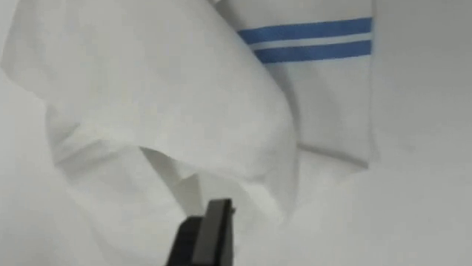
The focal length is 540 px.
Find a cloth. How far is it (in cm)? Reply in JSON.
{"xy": [178, 125], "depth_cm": 35.8}
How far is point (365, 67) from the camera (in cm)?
35.2
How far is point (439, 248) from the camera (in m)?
0.40
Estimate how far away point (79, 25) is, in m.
0.33
